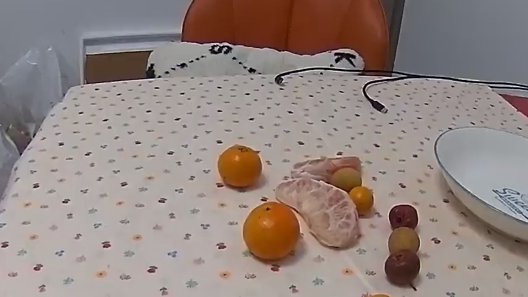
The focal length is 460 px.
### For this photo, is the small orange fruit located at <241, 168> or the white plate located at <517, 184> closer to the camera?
The nearer to the camera, of the small orange fruit located at <241, 168> and the white plate located at <517, 184>, is the small orange fruit.

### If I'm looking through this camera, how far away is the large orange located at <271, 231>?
Along the camera's viewing axis, the large orange located at <271, 231> is 320 millimetres out.

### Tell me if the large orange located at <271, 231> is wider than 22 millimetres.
Yep.

